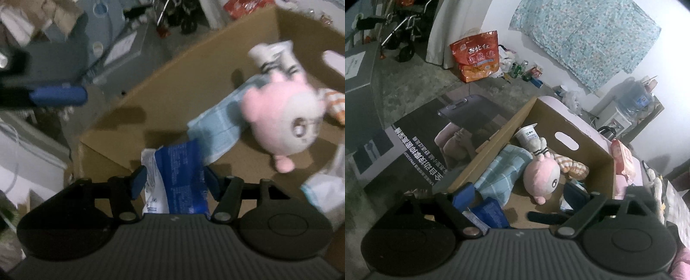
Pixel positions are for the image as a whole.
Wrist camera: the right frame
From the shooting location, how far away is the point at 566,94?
65.30 inches

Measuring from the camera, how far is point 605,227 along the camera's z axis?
60 millimetres

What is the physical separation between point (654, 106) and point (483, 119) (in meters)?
1.812

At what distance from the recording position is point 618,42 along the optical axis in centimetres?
113.0

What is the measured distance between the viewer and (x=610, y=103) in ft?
5.318

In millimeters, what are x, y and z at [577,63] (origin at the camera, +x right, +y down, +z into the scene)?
(611, -883, 1450)

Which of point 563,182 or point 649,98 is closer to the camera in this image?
point 563,182

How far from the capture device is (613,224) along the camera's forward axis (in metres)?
0.061

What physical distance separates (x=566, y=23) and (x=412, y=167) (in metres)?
1.688

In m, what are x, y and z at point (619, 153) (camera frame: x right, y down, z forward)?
(0.432, 0.024, 0.597)

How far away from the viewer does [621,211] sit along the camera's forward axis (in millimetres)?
71

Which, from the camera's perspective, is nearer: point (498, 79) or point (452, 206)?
point (452, 206)

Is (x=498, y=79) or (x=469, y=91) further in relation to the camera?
(x=498, y=79)

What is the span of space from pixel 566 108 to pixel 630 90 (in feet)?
4.064

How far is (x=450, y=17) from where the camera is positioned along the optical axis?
85.7 centimetres

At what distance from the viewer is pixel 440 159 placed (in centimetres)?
37.5

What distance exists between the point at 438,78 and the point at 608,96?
174.5 cm
